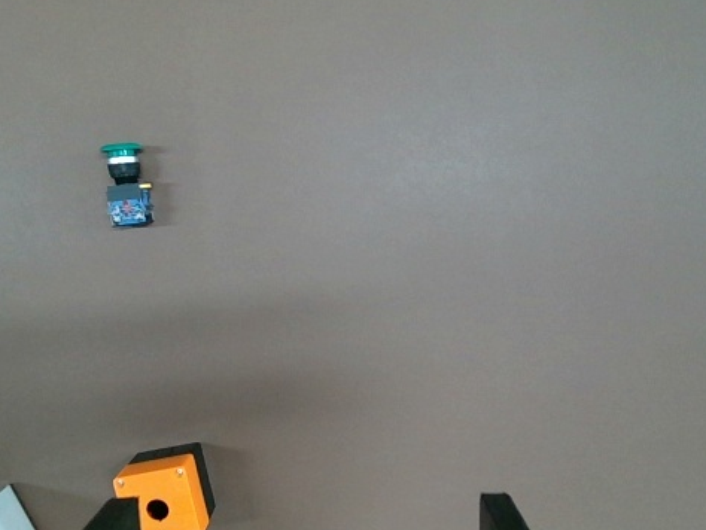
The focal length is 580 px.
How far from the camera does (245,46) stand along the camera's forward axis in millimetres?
571

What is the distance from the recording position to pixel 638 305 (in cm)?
59.7

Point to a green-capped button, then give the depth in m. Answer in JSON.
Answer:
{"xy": [125, 186], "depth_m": 0.554}

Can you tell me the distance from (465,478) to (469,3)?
1.593ft

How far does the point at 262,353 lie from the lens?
597mm

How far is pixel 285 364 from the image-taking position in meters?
0.599

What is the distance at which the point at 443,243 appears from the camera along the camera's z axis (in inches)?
23.21

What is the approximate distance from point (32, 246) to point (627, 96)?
618 mm

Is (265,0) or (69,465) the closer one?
(265,0)

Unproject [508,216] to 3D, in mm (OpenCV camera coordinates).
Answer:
(157, -48, 588)

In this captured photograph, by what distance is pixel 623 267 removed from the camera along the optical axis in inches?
23.35

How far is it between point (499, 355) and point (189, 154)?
0.377 m

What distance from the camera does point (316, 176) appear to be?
58.3 centimetres

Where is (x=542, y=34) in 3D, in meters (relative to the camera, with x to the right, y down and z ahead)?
(0.185, -0.224, 0.573)

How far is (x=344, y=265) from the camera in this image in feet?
1.939

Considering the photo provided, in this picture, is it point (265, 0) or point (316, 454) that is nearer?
point (265, 0)

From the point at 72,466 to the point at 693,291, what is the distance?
683mm
